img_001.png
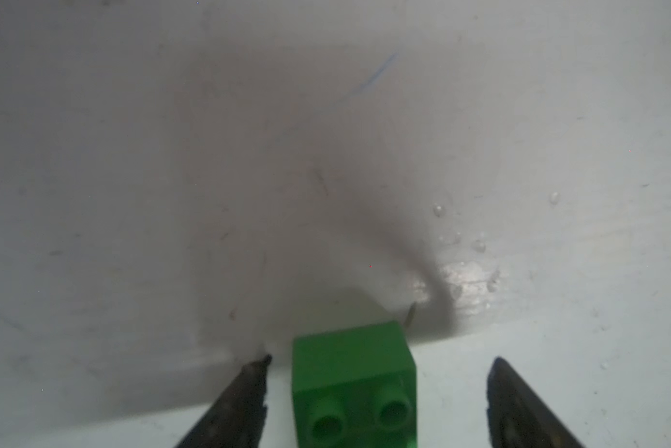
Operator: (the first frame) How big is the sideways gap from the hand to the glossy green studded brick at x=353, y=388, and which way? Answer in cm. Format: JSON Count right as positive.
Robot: {"right_cm": -0.5}
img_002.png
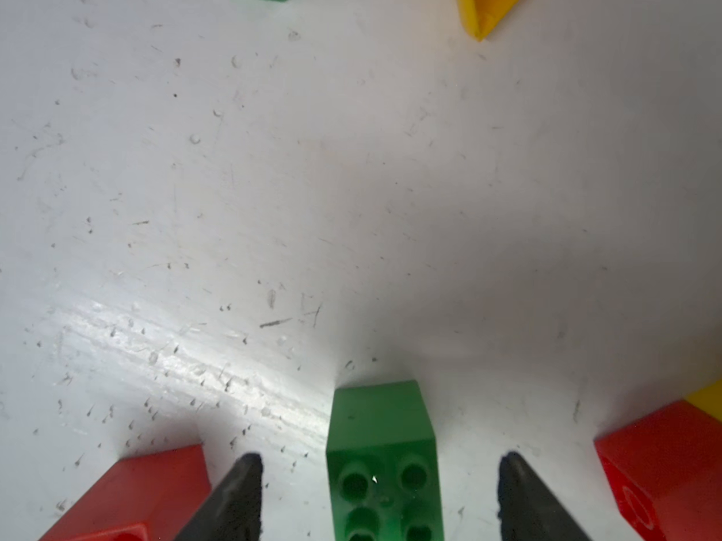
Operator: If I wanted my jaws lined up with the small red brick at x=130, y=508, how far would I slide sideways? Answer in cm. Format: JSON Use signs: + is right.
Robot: {"right_cm": -7.5}
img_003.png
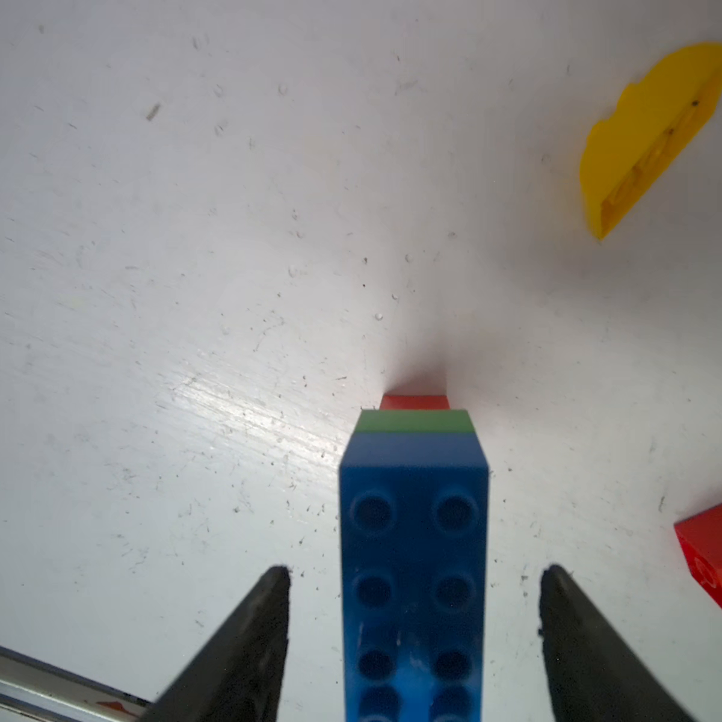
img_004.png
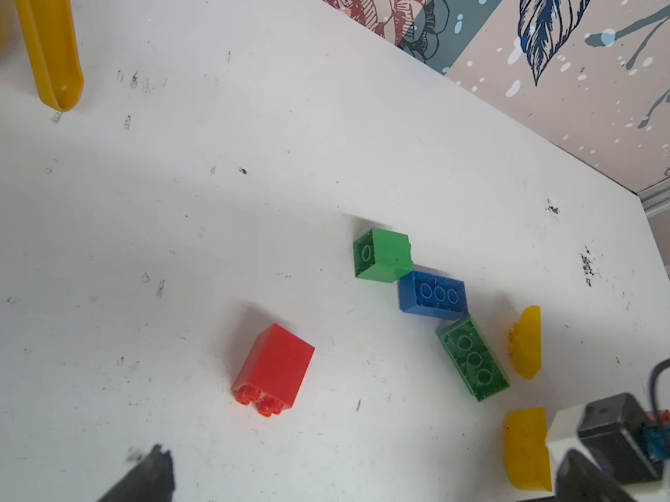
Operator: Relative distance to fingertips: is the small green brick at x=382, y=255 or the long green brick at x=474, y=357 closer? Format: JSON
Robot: {"result": "small green brick"}
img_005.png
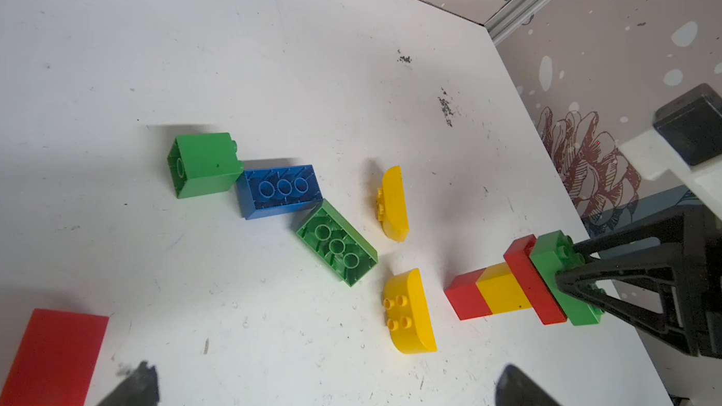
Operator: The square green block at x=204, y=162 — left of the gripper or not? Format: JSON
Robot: {"result": true}
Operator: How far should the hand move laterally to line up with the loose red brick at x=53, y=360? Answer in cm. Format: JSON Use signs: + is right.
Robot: {"right_cm": -12.3}
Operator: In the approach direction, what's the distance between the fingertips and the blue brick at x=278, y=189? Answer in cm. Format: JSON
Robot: {"result_cm": 18.0}
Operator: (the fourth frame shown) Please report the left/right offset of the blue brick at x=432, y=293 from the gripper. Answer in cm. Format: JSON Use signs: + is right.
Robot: {"right_cm": 6.3}
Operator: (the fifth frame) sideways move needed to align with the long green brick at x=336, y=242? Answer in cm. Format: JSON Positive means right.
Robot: {"right_cm": 0.9}
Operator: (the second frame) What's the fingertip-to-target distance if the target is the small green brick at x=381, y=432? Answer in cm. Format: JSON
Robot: {"result_cm": 2.0}
